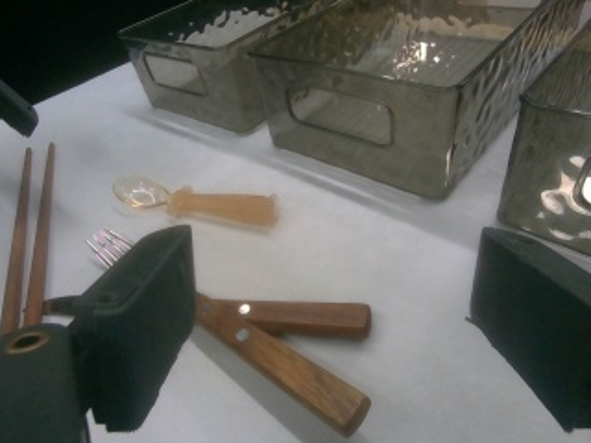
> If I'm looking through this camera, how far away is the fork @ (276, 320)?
19.4cm
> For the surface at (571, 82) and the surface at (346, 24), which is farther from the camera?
the surface at (346, 24)
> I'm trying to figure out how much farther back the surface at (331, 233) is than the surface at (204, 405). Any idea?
6.7cm
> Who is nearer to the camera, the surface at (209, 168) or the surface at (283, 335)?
the surface at (283, 335)
